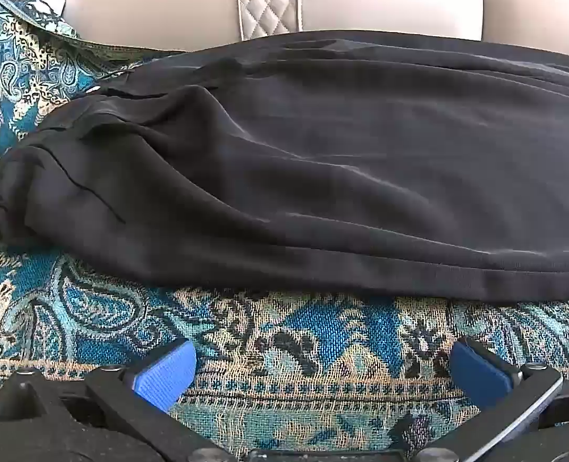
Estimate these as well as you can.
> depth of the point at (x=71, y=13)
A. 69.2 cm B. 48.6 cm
B
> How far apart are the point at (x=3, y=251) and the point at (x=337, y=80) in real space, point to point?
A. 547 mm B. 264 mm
B
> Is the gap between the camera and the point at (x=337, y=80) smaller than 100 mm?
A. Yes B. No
B
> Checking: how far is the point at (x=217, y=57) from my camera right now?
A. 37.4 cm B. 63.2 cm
A
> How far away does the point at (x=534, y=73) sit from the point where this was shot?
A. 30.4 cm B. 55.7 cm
A
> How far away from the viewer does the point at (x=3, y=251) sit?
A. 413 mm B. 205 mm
B
